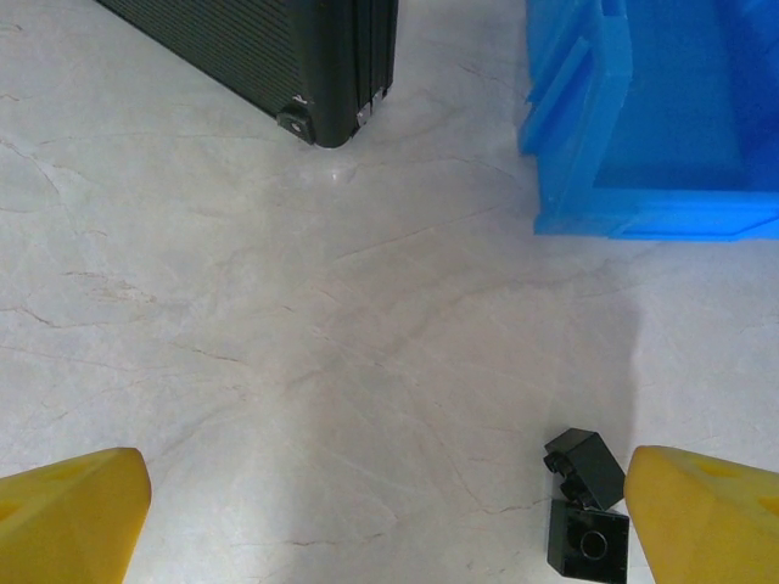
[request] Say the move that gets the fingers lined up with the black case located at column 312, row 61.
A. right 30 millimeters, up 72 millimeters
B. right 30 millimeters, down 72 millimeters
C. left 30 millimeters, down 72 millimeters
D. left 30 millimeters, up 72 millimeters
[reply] D.
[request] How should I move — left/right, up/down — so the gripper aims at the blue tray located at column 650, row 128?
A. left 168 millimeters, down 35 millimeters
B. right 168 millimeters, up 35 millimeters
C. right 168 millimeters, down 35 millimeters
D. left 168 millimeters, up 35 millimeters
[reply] B.
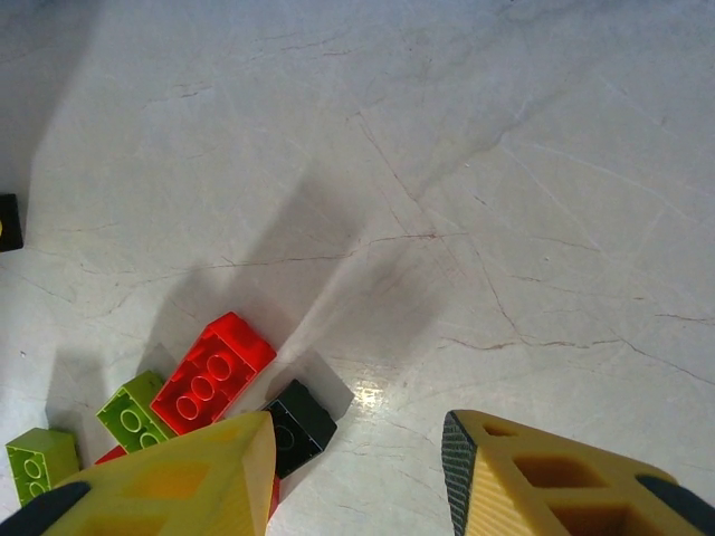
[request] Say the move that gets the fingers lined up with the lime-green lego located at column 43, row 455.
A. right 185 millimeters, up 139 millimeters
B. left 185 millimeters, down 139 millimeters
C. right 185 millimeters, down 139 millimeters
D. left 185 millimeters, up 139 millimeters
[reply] B.
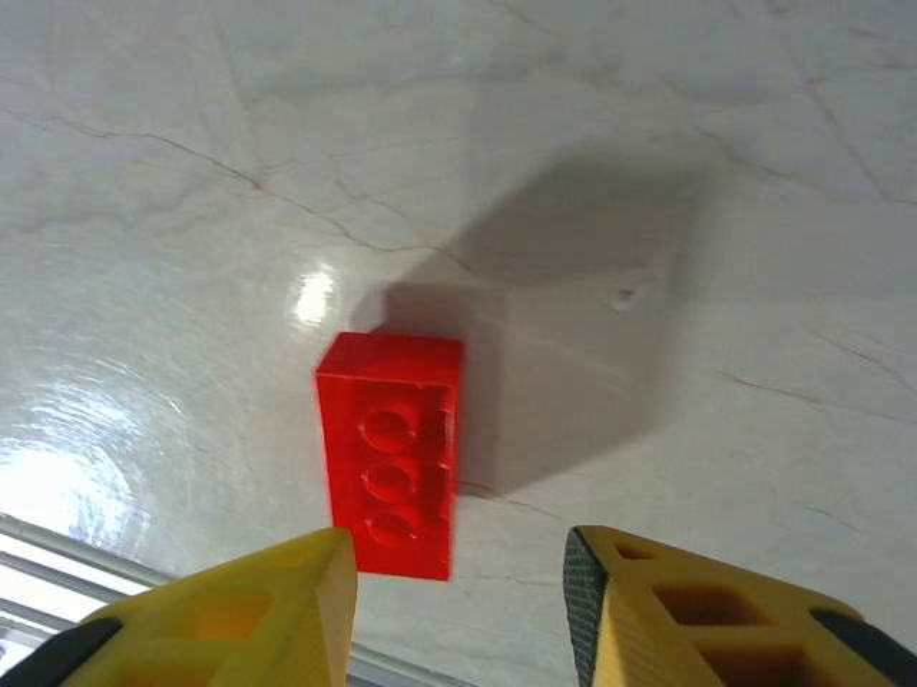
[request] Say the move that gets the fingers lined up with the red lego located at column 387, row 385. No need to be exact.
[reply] Left 16 millimeters, up 10 millimeters.
